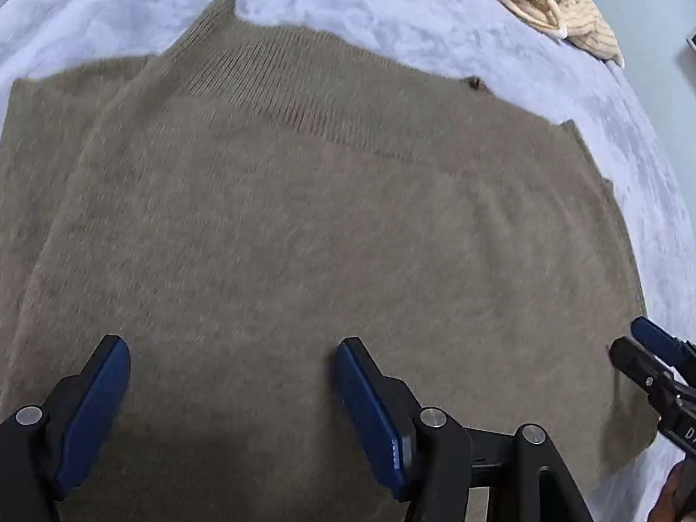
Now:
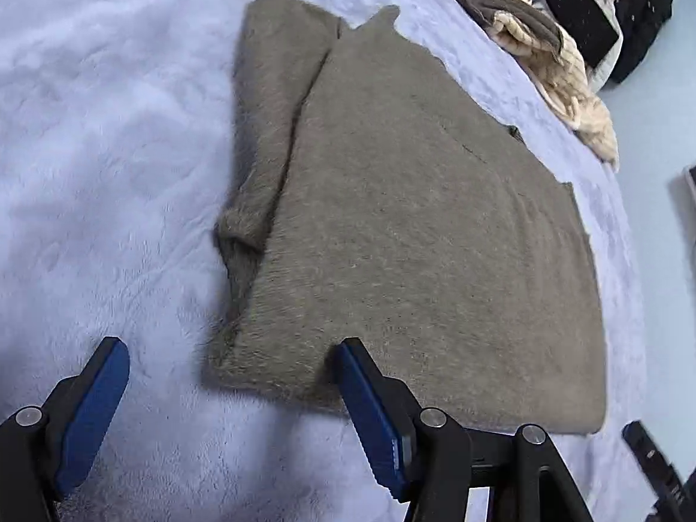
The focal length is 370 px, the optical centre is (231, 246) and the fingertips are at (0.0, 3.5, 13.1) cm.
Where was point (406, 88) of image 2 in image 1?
[254, 112]
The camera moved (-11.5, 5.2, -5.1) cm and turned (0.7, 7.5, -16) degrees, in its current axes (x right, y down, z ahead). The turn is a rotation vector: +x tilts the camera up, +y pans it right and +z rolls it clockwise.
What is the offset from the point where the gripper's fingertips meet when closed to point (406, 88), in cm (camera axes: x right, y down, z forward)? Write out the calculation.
Same point in image 1: (254, 112)
Lens distortion: too large to triangulate
Estimated depth ~ 22.0 cm
Right of the camera ~ 12.2 cm
Down from the camera ~ -11.0 cm
From the fingertips = (right, down, depth) - fingertips = (12.2, -11.0, 22.0) - (0.0, 3.5, 13.1) = (12.2, -14.5, 8.9) cm
Would closing now pinch that exact spot? no
